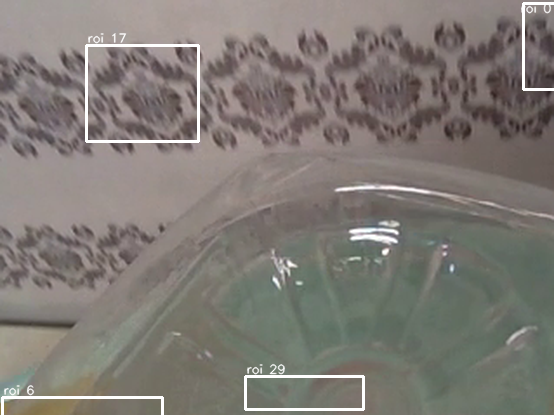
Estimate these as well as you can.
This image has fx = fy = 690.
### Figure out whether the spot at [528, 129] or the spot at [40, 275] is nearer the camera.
the spot at [528, 129]

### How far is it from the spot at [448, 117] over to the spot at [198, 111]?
123 mm

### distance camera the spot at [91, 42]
322 mm

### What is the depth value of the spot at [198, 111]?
345 mm

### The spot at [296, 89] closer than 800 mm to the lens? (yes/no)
yes

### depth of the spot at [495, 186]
346 mm

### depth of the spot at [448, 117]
316 mm

